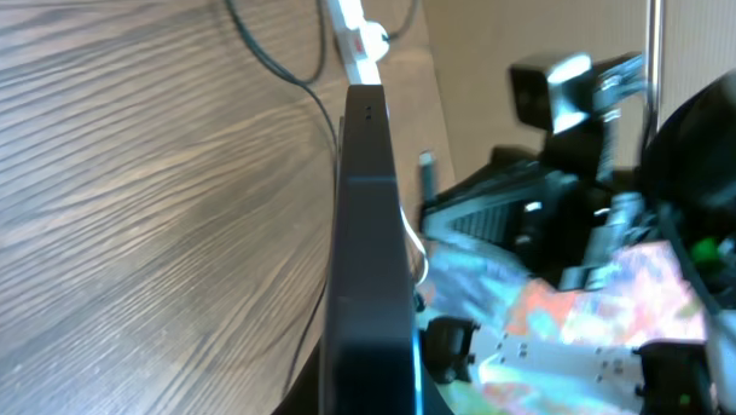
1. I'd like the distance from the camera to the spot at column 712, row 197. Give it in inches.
9.0
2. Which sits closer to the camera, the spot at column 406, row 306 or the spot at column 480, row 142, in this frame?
spot at column 406, row 306
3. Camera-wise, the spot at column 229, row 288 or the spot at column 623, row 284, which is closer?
spot at column 229, row 288
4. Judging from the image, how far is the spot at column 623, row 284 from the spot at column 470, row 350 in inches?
28.3
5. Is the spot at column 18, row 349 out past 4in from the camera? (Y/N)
Y
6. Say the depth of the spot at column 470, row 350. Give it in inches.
20.2
